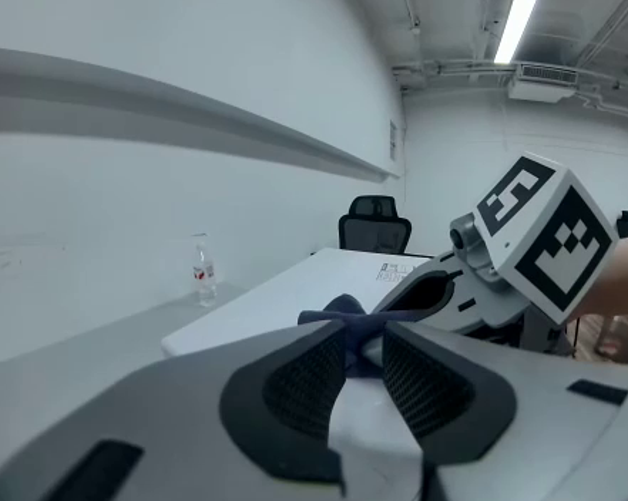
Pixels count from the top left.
The surface at x=376, y=118 sits 2.03 metres from the camera.
The range from the camera to the surface at x=473, y=141 is 2.57 metres.
Of the two, the surface at x=447, y=396 and the surface at x=470, y=59, the farther is the surface at x=470, y=59.
The distance of the surface at x=530, y=108 from the surface at x=237, y=53 is about 4.28 metres.
